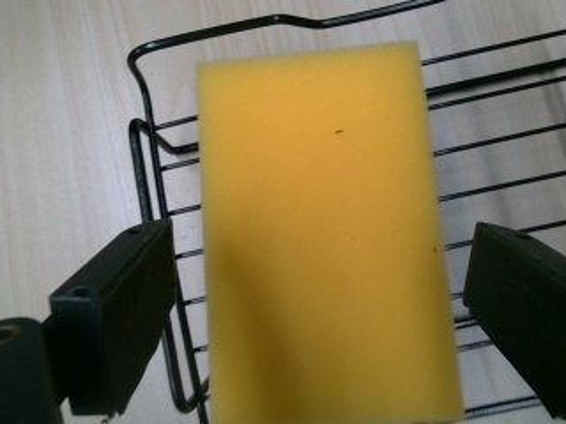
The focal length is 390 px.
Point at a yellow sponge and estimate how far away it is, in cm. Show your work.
Location: (324, 232)
Endpoints: (204, 246), (439, 230)
Size in the image = √((439 - 204)² + (246 - 230)²) = 236 px
Actual size ≈ 6.7 cm
Depth = focal length × actual size / size in the image = 390 × 6.7 / 236 = 11.1 cm
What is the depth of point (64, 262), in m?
0.185
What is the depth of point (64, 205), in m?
0.188
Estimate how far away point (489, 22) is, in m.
0.183
